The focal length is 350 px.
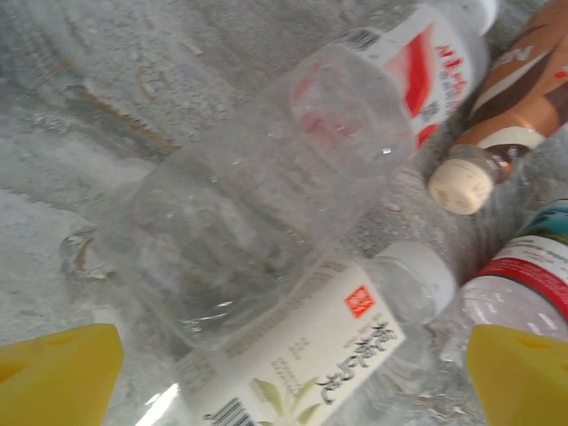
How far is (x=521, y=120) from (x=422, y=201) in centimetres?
7.1

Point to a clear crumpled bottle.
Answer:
[240,222]

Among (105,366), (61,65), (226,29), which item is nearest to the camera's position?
(105,366)

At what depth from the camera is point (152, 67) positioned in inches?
6.03

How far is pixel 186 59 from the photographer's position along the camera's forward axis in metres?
0.160

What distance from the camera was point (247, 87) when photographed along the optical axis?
0.563 ft

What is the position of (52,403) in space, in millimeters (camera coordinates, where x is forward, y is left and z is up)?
(69, 47, -38)

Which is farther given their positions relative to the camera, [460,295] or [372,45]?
[460,295]

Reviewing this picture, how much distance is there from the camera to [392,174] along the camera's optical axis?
138 mm

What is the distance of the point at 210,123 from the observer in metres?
0.163

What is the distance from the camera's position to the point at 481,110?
21.2 cm

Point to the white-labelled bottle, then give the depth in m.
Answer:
(306, 351), 0.124 m

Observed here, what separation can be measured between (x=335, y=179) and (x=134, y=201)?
2.48 inches

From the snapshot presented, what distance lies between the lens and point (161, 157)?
15.3 cm

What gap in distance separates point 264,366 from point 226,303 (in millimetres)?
31

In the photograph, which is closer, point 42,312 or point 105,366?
point 105,366

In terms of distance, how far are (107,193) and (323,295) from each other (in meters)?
0.097

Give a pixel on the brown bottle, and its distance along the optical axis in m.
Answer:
(518, 92), 0.201 m

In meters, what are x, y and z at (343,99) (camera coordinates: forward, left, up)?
(0.119, -0.019, 0.039)

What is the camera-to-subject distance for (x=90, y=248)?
0.139 m
